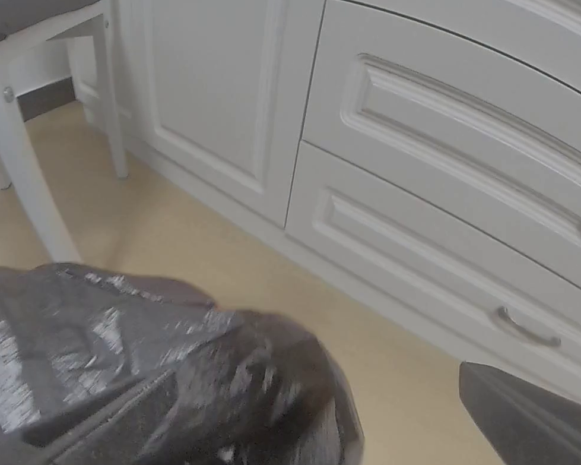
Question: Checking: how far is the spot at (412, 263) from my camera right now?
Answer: 40.8 centimeters

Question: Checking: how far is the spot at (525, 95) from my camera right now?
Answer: 21.7 centimeters

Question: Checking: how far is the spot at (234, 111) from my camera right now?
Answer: 44.5 centimeters

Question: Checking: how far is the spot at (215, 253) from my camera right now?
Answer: 58.3 centimeters

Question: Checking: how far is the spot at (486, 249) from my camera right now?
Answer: 32.8 centimeters

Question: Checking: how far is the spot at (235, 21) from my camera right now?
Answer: 35.0 centimeters

